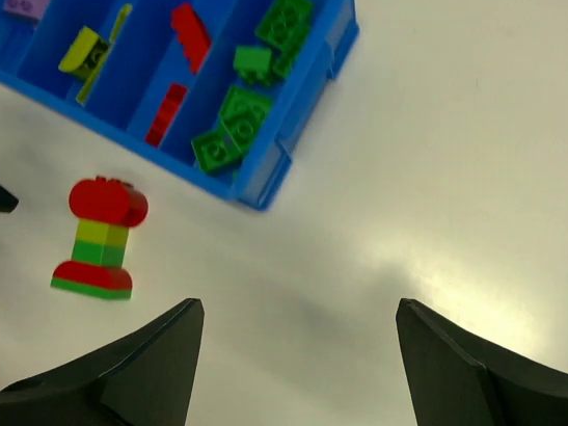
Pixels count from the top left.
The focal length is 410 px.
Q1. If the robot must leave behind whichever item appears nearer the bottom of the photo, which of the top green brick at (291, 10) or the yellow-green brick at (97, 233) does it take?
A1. the top green brick

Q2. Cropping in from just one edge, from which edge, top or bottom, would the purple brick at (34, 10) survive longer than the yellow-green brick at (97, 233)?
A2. bottom

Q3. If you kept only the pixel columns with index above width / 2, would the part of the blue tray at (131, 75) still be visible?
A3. no

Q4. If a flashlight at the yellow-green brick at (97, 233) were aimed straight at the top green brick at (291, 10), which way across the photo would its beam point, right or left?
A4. right

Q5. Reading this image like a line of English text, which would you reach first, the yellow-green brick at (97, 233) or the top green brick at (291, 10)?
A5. the yellow-green brick

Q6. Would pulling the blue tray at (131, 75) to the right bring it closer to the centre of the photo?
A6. yes

